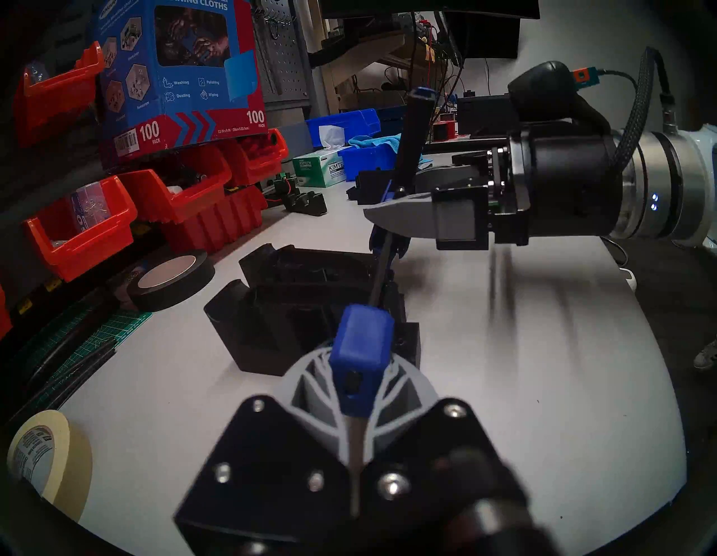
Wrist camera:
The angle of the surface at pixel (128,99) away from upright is 3 degrees.
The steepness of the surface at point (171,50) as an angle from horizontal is 87 degrees.
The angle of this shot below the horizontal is 32 degrees.
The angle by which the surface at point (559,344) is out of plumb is 90 degrees.
